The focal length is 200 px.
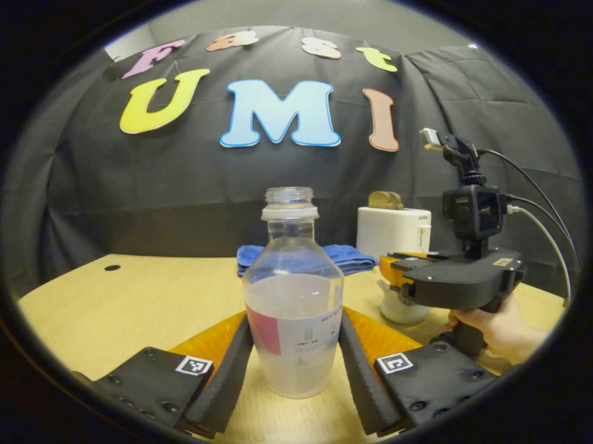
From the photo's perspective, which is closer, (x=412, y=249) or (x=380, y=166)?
(x=412, y=249)

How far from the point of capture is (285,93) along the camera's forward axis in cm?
51.8

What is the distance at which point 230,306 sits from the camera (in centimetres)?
29.5

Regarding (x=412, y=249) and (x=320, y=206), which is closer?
(x=412, y=249)

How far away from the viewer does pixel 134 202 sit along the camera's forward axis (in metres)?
0.478

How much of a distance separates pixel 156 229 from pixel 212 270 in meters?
0.258

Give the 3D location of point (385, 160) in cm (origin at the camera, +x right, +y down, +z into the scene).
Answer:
(29.9, -23.8, 58.7)

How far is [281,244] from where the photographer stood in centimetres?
10.9

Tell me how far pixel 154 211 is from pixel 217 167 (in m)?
0.252

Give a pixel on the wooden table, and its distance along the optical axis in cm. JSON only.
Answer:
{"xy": [141, 303], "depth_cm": 25.3}

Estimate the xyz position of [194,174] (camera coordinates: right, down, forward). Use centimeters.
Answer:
(-29.6, -16.0, 50.4)

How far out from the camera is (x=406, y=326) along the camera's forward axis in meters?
0.218

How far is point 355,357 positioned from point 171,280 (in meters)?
0.436

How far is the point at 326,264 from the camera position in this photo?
109 mm

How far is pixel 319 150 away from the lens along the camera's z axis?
0.554 meters

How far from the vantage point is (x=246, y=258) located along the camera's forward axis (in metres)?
0.462

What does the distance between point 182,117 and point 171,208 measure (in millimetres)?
342

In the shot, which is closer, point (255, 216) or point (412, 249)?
point (412, 249)
